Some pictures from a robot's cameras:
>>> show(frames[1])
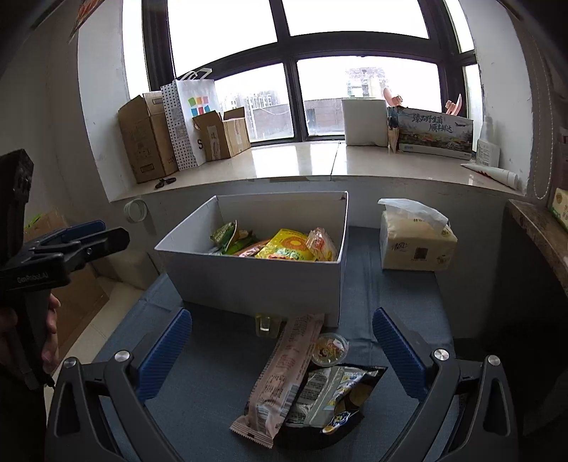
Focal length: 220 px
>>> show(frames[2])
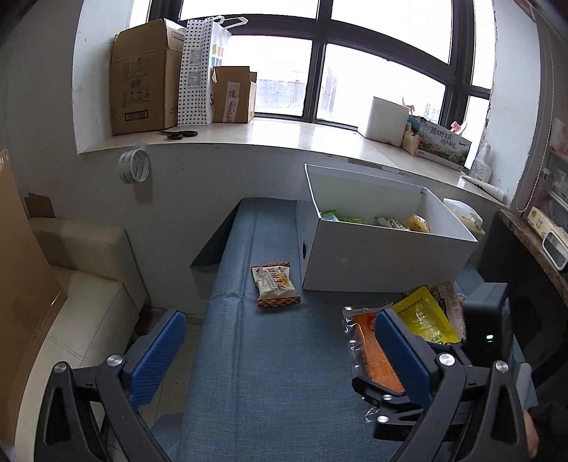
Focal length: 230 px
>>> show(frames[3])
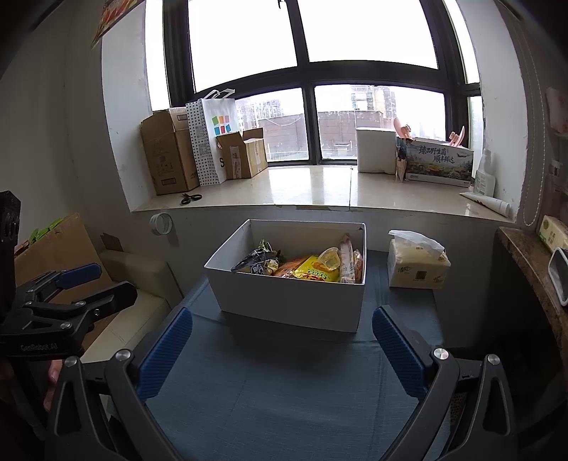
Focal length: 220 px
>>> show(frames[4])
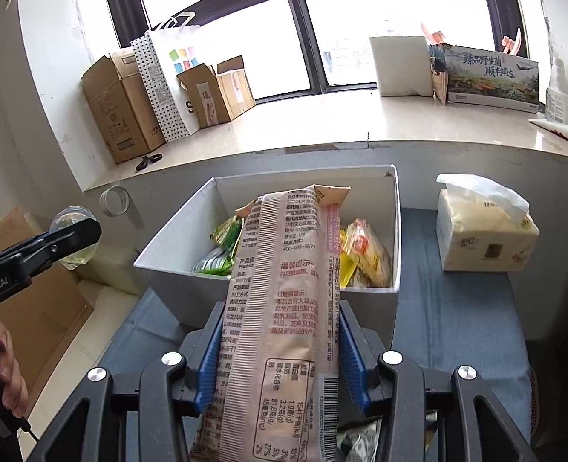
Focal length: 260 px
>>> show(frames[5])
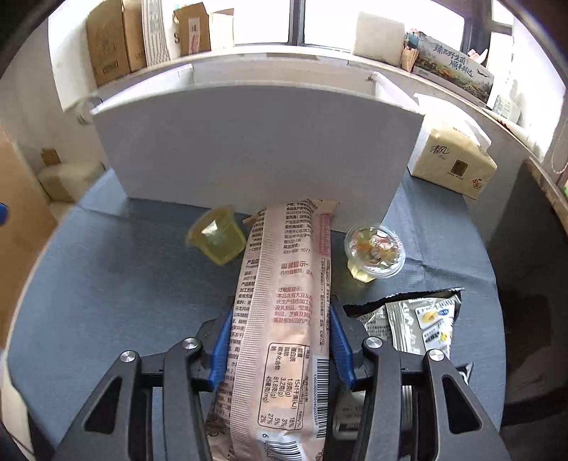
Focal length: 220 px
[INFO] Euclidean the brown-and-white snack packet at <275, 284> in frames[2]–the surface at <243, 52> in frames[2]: 101.3 centimetres.
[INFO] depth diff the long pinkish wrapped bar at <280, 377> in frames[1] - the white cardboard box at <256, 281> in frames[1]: -7.3 centimetres.
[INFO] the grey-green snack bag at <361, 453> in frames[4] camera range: 14.6 centimetres.
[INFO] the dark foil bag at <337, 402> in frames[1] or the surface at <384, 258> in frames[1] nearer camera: The dark foil bag at <337, 402> in frames[1].
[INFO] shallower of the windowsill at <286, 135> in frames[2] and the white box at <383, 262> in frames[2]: The white box.
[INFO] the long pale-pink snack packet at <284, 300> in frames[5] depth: 9.7 centimetres.
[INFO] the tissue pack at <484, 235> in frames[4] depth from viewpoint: 24.8 centimetres.
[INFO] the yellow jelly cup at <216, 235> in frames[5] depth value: 14.4 centimetres.
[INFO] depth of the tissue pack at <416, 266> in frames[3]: 39.3 centimetres.
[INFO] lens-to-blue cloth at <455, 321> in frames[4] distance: 24.6 centimetres.
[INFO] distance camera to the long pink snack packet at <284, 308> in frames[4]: 9.5 centimetres.
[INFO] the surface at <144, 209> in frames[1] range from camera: 66.9 centimetres.
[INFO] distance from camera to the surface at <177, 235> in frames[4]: 35.2 centimetres.
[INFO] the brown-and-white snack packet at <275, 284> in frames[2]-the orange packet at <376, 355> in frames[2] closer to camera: The orange packet.
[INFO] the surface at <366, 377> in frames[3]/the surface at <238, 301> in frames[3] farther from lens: The surface at <238, 301> in frames[3].
